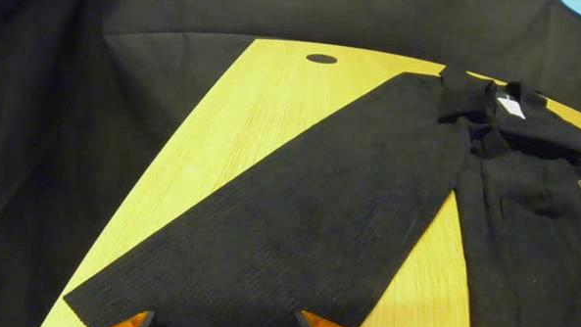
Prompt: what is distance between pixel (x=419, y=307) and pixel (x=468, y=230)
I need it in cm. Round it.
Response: 8 cm.

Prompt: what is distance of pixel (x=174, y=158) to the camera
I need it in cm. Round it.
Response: 24 cm.

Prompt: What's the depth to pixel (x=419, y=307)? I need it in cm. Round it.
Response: 14 cm.

